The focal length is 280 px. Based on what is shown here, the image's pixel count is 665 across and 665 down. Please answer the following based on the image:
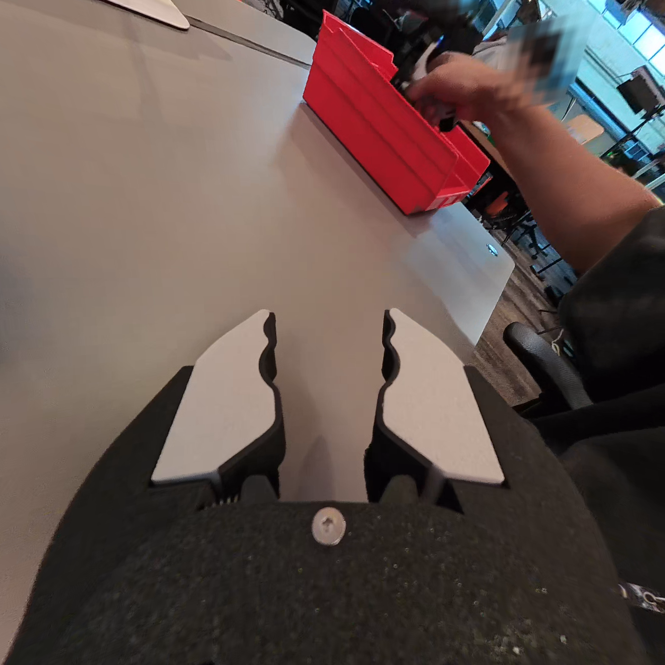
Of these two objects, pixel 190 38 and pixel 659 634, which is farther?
pixel 190 38

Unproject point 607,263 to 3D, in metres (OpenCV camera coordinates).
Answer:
(0.312, -0.078, 0.317)

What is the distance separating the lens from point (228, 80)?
35.9 centimetres

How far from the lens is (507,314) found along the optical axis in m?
2.345

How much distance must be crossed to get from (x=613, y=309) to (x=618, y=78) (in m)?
7.172

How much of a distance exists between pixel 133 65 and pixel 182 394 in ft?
1.217

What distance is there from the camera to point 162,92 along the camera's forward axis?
0.276 meters

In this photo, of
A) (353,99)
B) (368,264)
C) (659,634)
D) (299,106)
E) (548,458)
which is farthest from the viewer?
(299,106)

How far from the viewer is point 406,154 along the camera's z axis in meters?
0.396

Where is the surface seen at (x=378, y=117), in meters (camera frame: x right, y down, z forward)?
(0.066, -0.306, 0.396)

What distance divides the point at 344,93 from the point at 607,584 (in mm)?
537

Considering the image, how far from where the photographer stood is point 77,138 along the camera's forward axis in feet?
0.653

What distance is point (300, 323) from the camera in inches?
8.75

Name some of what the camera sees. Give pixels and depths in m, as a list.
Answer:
- grey worktop (144,216): 0.196 m

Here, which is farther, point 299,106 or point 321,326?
point 299,106

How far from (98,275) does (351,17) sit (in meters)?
4.320

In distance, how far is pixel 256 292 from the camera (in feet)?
0.702

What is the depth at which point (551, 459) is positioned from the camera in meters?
0.064
